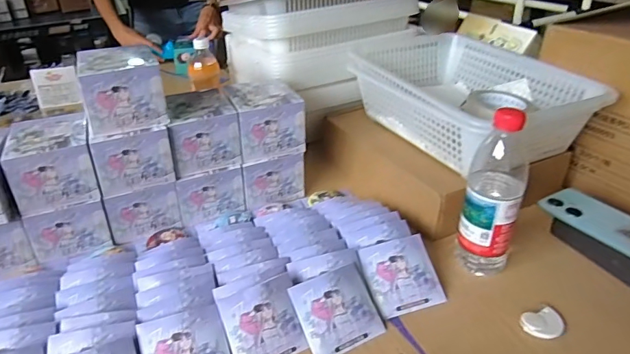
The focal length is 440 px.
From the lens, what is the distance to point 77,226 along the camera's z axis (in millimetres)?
602

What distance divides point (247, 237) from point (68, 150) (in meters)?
0.27

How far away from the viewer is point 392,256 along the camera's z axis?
22.97 inches

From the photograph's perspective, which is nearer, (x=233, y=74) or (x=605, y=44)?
(x=605, y=44)

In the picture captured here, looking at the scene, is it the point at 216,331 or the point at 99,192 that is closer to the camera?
the point at 216,331

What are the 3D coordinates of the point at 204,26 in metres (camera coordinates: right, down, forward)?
(-0.335, -0.454, 1.280)

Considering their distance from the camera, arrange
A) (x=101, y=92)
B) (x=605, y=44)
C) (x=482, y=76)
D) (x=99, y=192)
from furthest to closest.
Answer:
(x=482, y=76), (x=605, y=44), (x=99, y=192), (x=101, y=92)

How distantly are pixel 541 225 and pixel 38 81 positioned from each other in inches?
43.07

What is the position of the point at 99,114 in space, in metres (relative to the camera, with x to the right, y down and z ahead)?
(-0.284, -0.083, 0.549)

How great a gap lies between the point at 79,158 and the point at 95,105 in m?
0.08

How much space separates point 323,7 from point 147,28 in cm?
102.5

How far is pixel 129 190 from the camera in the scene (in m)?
0.61

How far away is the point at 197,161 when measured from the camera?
64.8 centimetres

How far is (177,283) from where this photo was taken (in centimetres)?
52.3

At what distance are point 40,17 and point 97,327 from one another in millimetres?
2023

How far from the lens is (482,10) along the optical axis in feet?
7.67

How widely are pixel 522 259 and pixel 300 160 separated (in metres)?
0.34

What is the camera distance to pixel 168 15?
154.2 centimetres

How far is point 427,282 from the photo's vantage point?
0.58 meters

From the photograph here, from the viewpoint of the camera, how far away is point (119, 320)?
478 mm

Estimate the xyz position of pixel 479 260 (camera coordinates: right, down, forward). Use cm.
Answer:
(21.1, 10.8, 62.8)

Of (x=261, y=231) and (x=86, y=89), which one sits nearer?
(x=86, y=89)

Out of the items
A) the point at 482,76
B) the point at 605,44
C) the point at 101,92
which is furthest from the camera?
the point at 482,76
